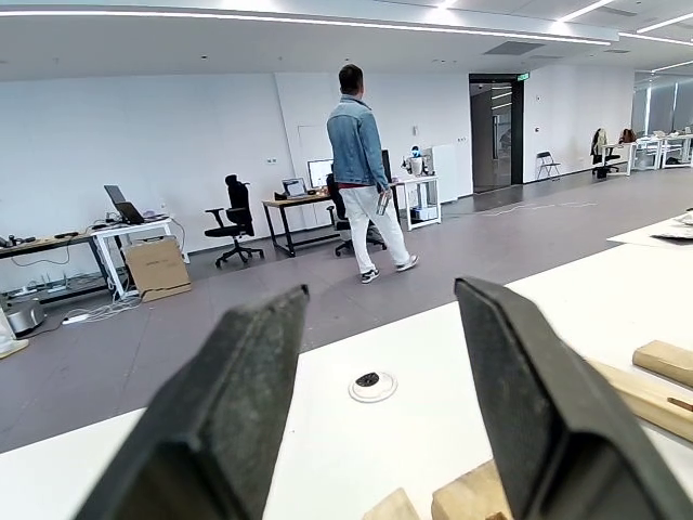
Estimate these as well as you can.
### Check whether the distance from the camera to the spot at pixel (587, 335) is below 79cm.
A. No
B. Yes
B

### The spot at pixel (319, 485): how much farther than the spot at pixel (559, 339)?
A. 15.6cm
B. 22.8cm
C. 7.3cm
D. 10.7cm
B

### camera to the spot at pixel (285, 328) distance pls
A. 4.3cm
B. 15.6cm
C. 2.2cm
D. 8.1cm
D

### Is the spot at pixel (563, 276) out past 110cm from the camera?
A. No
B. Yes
A

